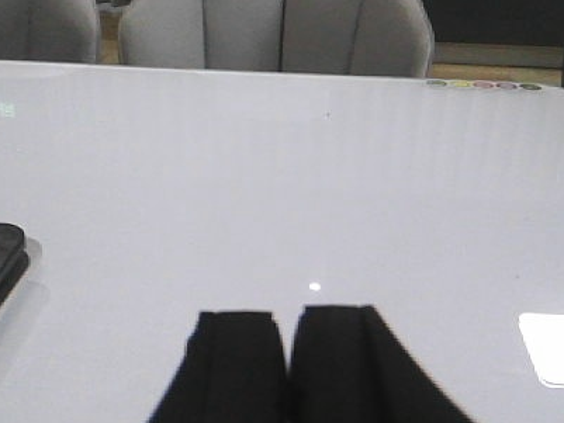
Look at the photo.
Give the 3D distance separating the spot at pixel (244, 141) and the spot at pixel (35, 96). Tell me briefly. It's about 25.7 centimeters.
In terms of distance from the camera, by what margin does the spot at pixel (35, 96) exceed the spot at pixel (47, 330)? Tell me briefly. Around 34.2 centimeters deeper.
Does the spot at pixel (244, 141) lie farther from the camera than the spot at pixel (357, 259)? yes
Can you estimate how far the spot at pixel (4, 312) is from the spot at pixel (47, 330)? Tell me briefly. About 3.4 centimeters apart.
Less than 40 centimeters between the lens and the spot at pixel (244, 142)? no
